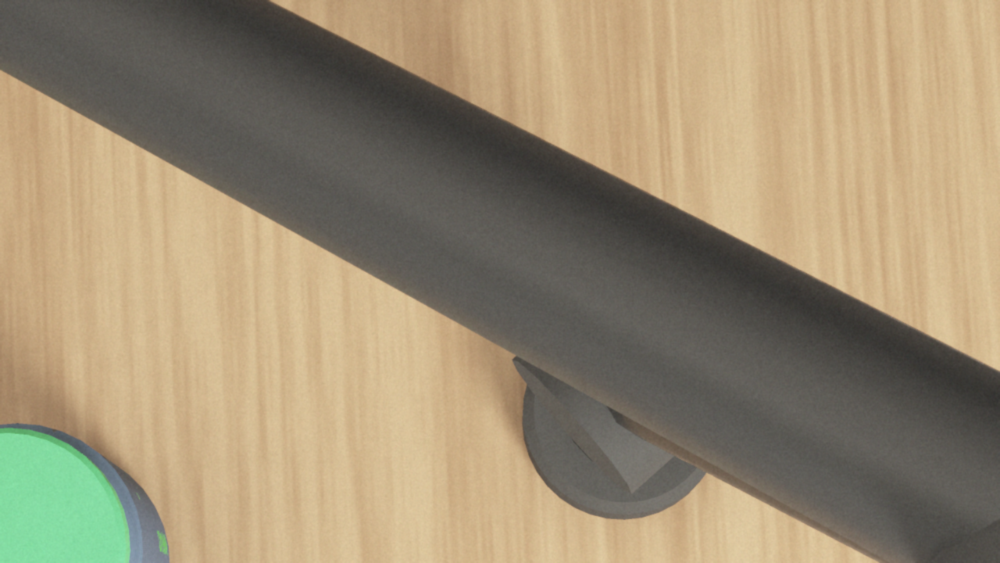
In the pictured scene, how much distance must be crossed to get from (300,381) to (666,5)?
20.4cm

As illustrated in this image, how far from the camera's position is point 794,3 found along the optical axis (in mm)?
1125

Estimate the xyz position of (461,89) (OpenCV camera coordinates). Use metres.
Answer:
(-0.015, -0.074, 1.120)

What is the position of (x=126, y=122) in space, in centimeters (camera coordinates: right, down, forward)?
(-8.5, -3.6, 65.6)

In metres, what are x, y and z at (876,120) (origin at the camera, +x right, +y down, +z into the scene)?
(0.145, -0.062, 1.118)

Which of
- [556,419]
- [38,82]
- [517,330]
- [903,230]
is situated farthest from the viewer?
[903,230]

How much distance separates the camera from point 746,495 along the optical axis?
109.6 centimetres

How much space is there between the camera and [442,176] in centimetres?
61.0

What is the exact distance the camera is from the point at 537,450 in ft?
3.494

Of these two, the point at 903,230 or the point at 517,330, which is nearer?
the point at 517,330

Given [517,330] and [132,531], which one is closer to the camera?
[517,330]

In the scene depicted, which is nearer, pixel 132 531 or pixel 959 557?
pixel 959 557

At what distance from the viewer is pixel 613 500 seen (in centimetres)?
106.0

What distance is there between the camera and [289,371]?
1103mm

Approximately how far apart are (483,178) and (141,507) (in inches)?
17.81

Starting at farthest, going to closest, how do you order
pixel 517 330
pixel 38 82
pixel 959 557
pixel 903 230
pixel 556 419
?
1. pixel 903 230
2. pixel 556 419
3. pixel 38 82
4. pixel 517 330
5. pixel 959 557

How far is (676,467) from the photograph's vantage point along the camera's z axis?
41.82 inches

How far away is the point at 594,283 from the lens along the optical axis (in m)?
0.590

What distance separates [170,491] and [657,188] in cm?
21.9

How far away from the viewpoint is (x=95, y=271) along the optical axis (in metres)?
1.109

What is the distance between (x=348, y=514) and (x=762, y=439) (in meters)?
0.537

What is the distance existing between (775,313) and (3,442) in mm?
473

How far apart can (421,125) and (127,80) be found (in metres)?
0.075
